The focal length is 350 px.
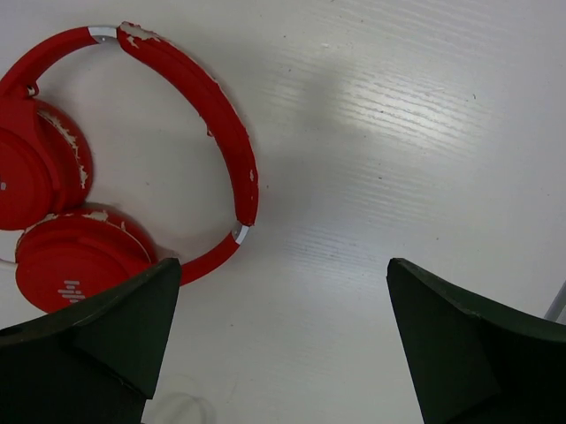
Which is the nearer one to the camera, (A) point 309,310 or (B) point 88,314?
(B) point 88,314

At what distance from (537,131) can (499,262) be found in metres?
0.093

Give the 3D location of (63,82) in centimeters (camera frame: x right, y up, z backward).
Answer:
(-15.4, 9.1, -23.4)

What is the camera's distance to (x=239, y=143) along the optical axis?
20.9 cm

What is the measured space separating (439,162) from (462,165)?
0.015 metres

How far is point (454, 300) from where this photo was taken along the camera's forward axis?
9.5 centimetres

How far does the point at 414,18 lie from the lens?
0.673ft

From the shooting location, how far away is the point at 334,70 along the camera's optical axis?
218 millimetres

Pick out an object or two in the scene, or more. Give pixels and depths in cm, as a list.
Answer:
- red headband [232,150]: 21.2 cm

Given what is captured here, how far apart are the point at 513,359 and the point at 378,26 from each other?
0.657ft

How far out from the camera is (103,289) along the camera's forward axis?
223mm

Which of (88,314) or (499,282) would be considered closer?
(88,314)

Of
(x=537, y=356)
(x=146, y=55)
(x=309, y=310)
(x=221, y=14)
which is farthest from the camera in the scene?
(x=309, y=310)

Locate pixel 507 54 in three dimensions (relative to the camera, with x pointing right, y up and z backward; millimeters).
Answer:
(131, 97, -206)

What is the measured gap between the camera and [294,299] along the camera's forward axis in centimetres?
27.2

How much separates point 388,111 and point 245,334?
0.666 ft

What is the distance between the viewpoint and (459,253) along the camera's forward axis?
24.9cm

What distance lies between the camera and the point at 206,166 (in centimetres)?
24.4
